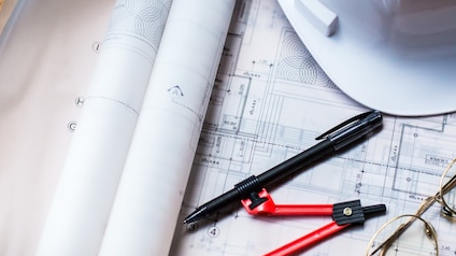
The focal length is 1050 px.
Q: How far back from the lens is the spot at pixel (347, 153)?
[1] 67 cm
[2] 98 cm
A: 1
Q: How much distance separates the camera from the red drawing compass?
[1] 65 cm
[2] 117 cm
A: 1
Q: Let me know the depth of the eyeglass frame.
[1] 43 cm
[2] 65 cm
A: 2
Q: If I'm looking through this camera, how far away is the eyeglasses?
[1] 125 cm
[2] 33 cm
[3] 65 cm
[4] 17 cm
A: 3
Q: camera to the black ballpoint pen at (295, 162) distance pls
[1] 66 cm
[2] 32 cm
[3] 16 cm
[4] 134 cm
A: 1
